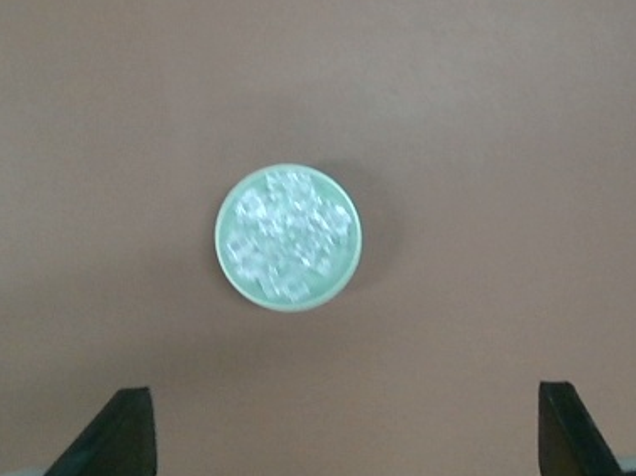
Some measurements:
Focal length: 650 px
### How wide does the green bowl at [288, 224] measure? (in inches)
Just about 5.3 in.

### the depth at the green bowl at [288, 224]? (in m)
Roughly 0.625 m from the viewpoint.

